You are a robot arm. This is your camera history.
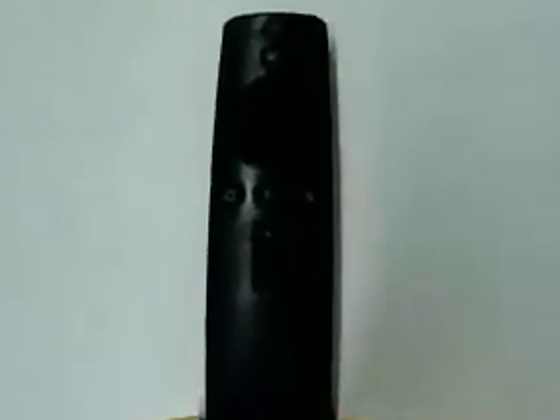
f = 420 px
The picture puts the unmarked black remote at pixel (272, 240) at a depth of 113 mm.
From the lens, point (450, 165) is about 136 mm away.
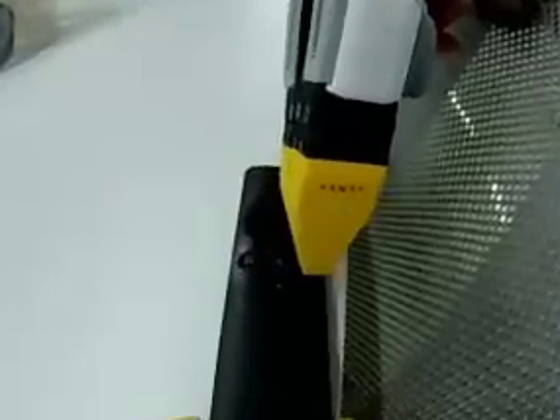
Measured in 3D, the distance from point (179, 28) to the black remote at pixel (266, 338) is 457 mm.
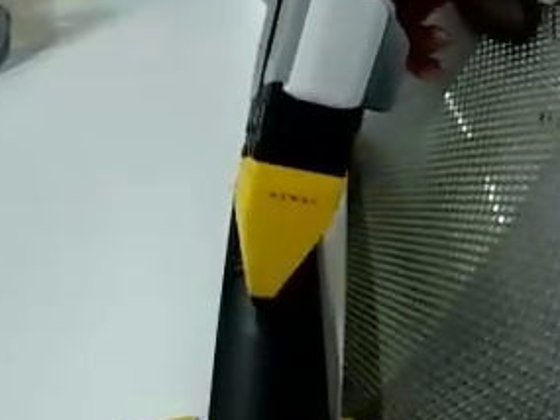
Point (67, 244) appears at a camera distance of 189 mm.
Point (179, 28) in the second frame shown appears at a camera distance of 474 mm.
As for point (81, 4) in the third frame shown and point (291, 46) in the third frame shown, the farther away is point (81, 4) in the third frame shown.
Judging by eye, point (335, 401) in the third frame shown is 115 mm from the camera.
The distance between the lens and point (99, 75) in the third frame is 367 mm.
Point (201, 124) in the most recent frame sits 276 mm from the camera.
